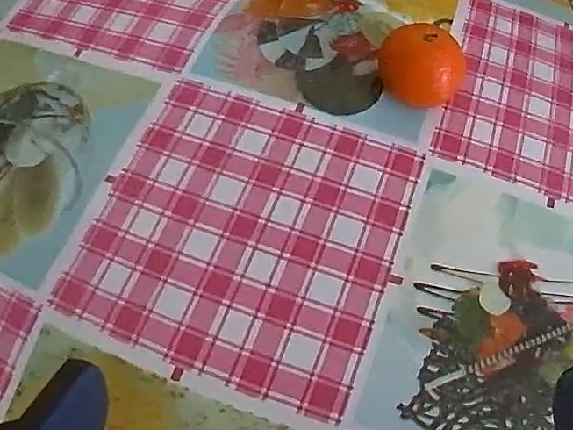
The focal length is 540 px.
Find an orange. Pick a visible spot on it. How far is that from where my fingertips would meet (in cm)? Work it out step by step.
Where the fingertips would meet: pixel (324, 346), depth ≈ 13.1 cm
Orange: pixel (420, 57), depth ≈ 22.1 cm
Forward = object depth − fingertip depth = 22.1 − 13.1 = 9.0 cm
Right of the fingertips ≈ 4.1 cm
Down from the fingertips ≈ -9.8 cm
Total distance = √(forward² + right² + down²) = √(9.0² + 4.1² + (-9.8)²) = 13.9 cm
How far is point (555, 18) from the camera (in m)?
0.287
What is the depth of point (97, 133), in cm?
22.6
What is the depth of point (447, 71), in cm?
22.3
